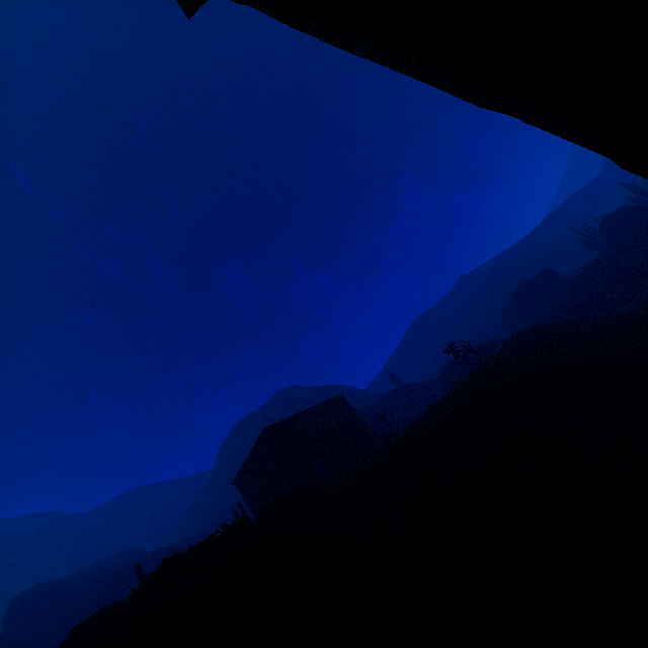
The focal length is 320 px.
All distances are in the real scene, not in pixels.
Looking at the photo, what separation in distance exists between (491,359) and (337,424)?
1414 cm

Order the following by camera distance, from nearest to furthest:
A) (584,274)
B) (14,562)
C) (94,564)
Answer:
(584,274), (94,564), (14,562)

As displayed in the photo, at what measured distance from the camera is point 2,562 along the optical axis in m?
70.6

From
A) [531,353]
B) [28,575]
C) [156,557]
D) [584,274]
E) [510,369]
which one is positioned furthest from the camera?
[28,575]

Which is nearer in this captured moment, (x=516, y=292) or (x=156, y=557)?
(x=156, y=557)

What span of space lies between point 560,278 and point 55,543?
12022 cm

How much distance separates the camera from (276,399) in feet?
259

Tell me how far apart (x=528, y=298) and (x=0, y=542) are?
12333cm

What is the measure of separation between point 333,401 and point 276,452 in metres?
8.58

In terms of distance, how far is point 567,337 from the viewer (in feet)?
68.6

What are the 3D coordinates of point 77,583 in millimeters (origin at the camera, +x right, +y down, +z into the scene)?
(-34432, 36271, 45250)

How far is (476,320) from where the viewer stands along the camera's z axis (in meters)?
74.4

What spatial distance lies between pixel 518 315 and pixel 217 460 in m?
69.6

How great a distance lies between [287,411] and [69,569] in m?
57.1

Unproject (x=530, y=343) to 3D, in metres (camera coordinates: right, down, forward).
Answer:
(14.79, 1.42, 23.25)

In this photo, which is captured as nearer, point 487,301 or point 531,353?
point 531,353

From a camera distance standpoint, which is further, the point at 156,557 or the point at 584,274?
the point at 156,557

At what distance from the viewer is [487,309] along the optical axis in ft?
238

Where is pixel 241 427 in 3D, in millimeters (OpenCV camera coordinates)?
(-19165, 24104, 75250)

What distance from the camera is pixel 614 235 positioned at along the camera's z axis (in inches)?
1711

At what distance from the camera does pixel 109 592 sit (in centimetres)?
3844

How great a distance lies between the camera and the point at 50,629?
119ft

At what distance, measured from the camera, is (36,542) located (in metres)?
77.9
